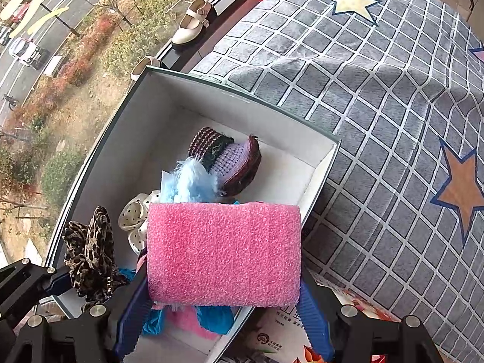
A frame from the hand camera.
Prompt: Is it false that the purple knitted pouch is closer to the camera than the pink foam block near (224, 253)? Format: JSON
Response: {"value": "yes"}

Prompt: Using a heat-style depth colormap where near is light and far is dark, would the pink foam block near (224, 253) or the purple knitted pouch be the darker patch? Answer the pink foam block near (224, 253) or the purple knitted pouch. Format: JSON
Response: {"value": "the purple knitted pouch"}

